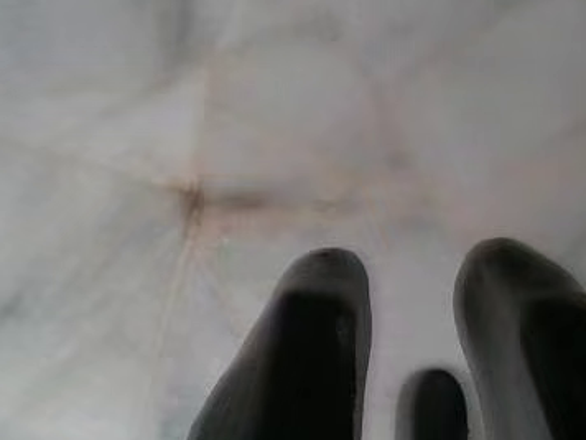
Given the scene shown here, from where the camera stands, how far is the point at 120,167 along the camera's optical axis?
0.725 m

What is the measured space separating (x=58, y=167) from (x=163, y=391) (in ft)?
0.857

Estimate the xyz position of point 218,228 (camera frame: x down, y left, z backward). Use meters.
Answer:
(0.009, 0.076, -0.701)

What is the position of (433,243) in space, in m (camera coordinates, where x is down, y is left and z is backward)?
(0.024, -0.145, -0.677)

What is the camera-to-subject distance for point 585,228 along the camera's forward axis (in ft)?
2.202

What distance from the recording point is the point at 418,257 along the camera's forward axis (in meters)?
0.675

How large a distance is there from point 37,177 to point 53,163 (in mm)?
22

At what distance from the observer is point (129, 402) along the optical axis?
679 millimetres

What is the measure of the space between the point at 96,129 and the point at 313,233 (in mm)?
260

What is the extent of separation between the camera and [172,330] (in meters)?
0.687

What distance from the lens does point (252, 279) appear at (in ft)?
2.258

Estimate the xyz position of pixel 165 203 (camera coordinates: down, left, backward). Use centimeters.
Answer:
(-1.6, 13.1, -71.2)

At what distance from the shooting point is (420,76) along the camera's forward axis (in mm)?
720

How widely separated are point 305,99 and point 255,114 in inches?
2.17

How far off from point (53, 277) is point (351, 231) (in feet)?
1.010

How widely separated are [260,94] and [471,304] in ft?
2.146

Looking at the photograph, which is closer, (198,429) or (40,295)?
(198,429)

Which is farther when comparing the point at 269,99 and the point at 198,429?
the point at 269,99

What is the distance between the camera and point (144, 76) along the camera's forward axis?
2.461ft

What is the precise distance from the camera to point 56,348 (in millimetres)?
695
